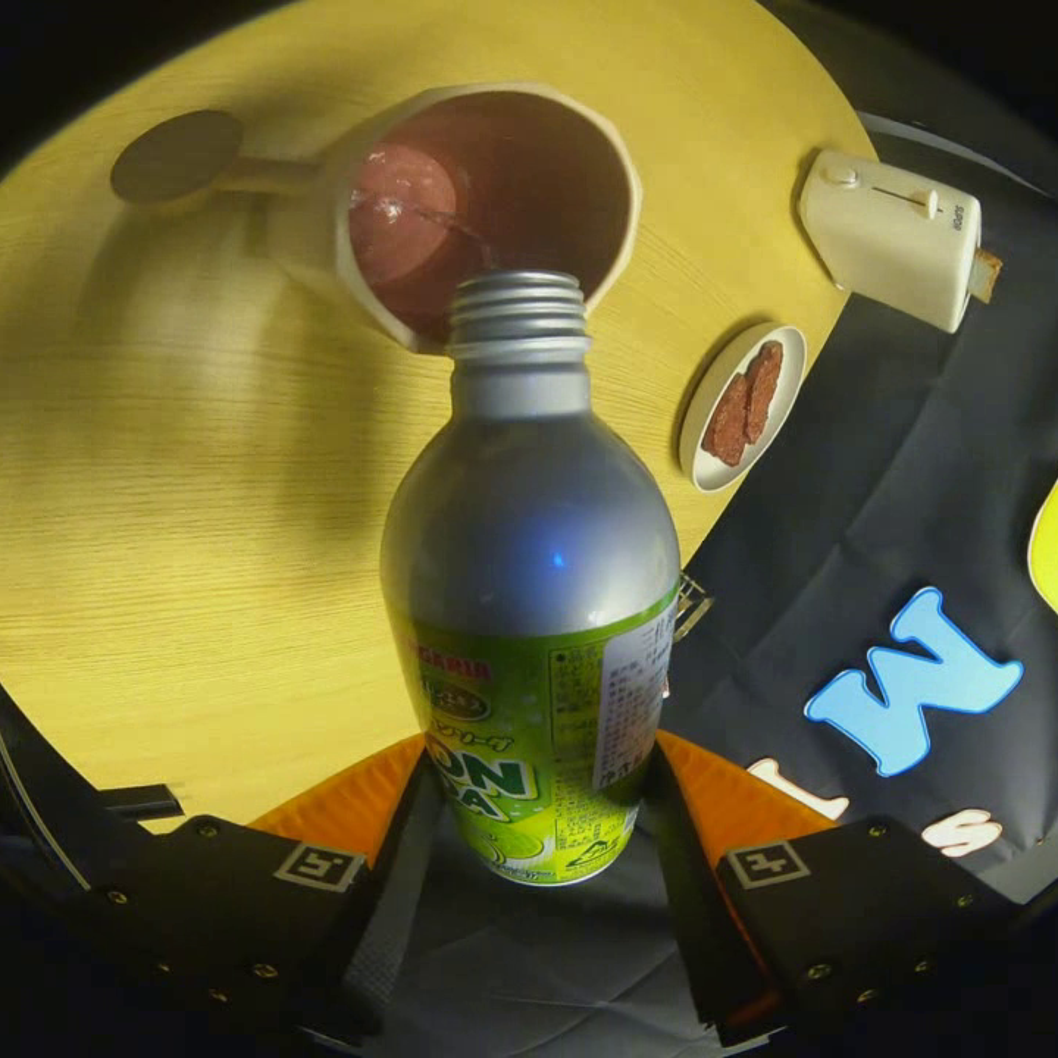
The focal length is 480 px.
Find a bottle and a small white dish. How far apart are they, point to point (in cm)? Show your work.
Bottle: at (528, 538), depth ≈ 7.6 cm
Small white dish: at (710, 475), depth ≈ 46.3 cm
Offset in the image plane ≈ 18.4 cm
Depth offset = 46.3 − 7.6 = 38.7 cm
Total distance = √(offset in the image plane² + depth offset²) = √(18.4² + 38.7²) = 42.9 cm
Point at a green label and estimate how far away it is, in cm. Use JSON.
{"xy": [541, 707], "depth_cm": 8.7}
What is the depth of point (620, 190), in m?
0.100
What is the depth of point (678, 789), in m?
0.104
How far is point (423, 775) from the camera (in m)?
0.114
